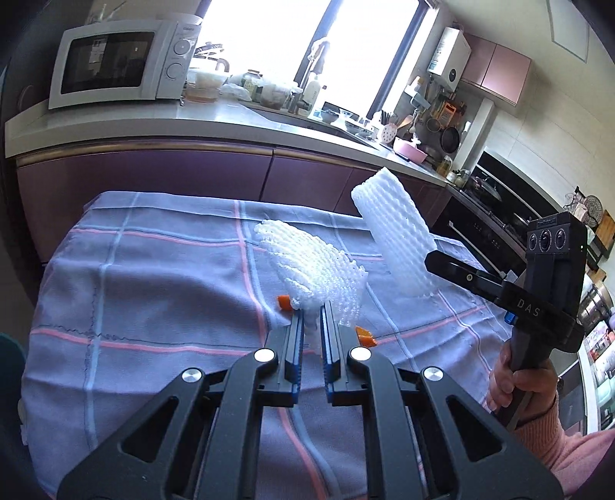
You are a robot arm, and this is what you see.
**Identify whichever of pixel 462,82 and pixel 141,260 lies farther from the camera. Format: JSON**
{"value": "pixel 462,82"}

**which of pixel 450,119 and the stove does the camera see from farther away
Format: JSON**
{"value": "pixel 450,119"}

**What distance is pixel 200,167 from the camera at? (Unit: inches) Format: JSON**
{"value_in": 19.6}

